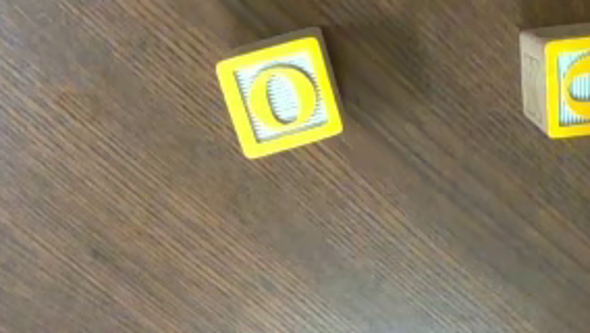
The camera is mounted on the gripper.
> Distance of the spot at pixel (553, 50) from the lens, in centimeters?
The camera is 18.9 cm from the spot at pixel (553, 50).
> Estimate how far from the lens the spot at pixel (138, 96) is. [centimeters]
Close to 23.6 cm.
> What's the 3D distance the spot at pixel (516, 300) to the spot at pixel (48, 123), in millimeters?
Around 177 mm, point to point.
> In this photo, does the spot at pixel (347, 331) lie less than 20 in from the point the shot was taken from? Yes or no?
yes
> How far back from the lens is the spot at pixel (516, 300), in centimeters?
About 24.8 cm.
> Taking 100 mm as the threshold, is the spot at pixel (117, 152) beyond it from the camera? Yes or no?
yes
